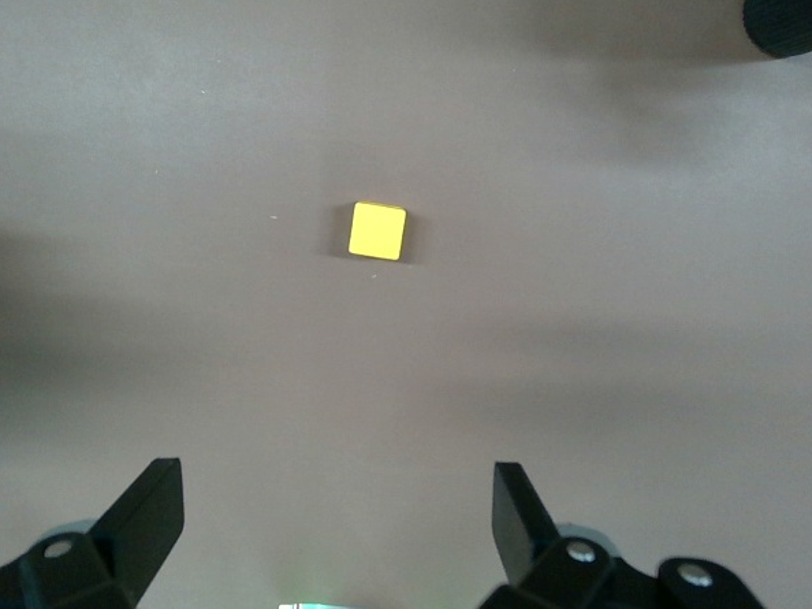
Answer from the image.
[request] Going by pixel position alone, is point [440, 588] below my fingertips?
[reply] Yes
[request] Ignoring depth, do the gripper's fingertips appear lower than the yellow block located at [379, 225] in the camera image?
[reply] Yes
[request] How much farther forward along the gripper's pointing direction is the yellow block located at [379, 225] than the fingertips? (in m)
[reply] 0.362 m
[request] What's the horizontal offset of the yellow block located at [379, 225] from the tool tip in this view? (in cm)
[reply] Right: 1.6 cm
